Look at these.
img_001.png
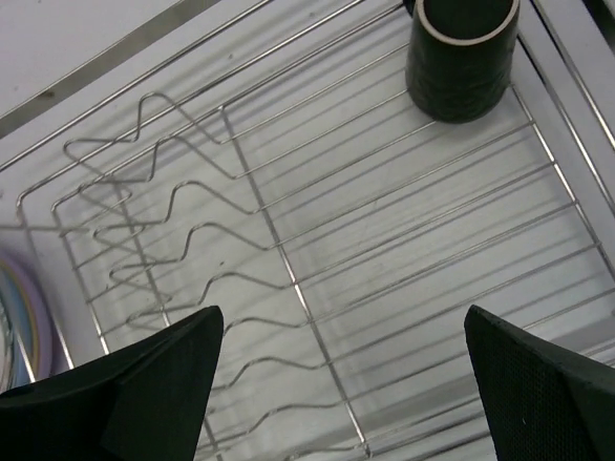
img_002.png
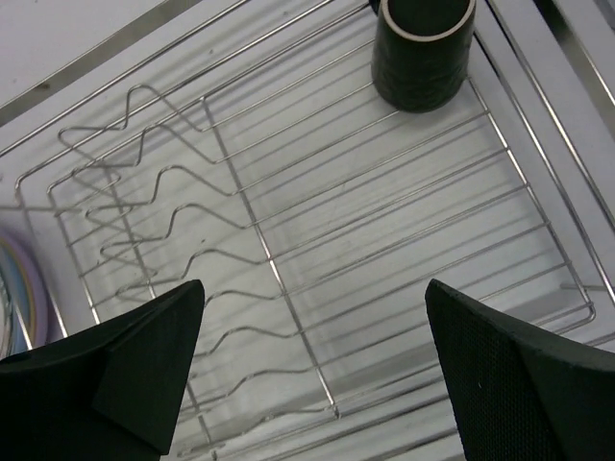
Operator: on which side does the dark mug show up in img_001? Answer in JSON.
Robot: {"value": "right"}
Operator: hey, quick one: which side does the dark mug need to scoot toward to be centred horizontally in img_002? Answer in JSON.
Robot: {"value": "left"}
